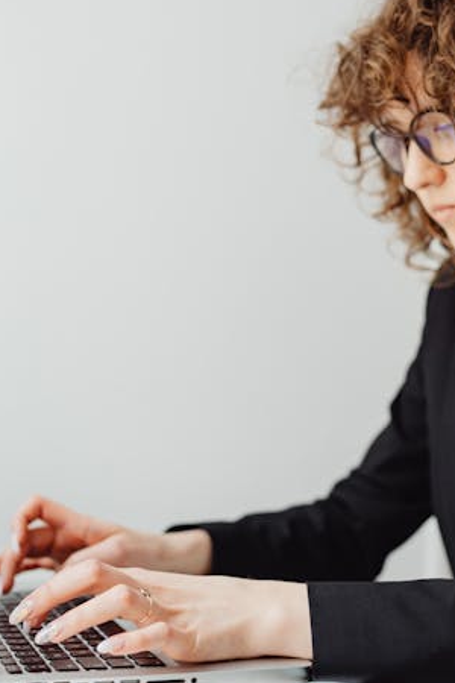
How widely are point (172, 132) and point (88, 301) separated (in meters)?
0.32

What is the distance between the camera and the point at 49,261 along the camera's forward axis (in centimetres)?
179

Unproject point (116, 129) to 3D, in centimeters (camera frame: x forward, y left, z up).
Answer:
(182, 19, 35)

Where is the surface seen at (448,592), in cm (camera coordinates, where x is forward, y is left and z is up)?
(85, -17, -20)

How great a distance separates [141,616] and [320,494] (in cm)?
118

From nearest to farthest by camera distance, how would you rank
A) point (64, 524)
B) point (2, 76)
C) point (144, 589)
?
1. point (144, 589)
2. point (64, 524)
3. point (2, 76)

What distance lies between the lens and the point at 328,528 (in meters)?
1.39

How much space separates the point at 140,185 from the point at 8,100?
0.83 feet

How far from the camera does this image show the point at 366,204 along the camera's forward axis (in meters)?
2.01

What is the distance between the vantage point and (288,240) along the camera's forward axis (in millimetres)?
1942

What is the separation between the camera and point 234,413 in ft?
6.25

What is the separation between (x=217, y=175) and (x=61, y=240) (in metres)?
0.30

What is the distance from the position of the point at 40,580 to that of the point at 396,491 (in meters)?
0.51

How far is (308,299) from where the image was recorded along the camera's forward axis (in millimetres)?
1959

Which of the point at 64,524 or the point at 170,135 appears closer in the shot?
the point at 64,524

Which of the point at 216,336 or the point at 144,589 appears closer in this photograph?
the point at 144,589

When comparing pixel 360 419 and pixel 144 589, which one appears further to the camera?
pixel 360 419

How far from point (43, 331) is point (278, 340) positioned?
42 centimetres

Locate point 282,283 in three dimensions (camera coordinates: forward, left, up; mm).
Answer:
(1939, -99, 104)

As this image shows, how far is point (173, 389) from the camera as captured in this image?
186 cm

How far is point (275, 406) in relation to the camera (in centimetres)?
193

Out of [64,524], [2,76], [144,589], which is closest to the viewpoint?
[144,589]

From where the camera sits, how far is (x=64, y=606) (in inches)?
42.1
